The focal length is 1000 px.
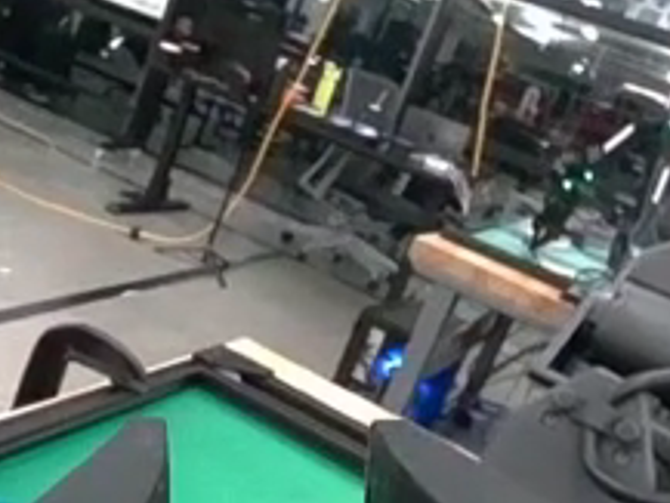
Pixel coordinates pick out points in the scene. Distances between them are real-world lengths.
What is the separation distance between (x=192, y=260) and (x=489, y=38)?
5.359 feet

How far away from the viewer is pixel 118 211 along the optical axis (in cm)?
445.0

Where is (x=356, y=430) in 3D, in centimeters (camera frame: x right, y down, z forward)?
(1.6, 15.9, 89.8)

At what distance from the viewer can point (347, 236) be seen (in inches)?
188.38

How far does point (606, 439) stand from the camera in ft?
1.252

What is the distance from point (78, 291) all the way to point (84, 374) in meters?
2.619

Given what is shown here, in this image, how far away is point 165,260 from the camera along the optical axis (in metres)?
4.071

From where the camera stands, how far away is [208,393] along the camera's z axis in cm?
87.2

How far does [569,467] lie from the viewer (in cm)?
38.0

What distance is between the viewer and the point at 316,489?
0.777 meters

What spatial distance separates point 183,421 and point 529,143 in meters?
3.954

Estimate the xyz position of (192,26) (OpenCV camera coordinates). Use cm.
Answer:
(-59.9, -93.1, 413.9)

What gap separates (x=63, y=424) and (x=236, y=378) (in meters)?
0.232

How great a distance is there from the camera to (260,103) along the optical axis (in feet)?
13.235

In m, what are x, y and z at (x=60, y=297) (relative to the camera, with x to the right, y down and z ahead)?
(-0.916, 0.153, 3.232)

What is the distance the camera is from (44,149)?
4936 millimetres

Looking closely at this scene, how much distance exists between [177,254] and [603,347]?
3863 millimetres
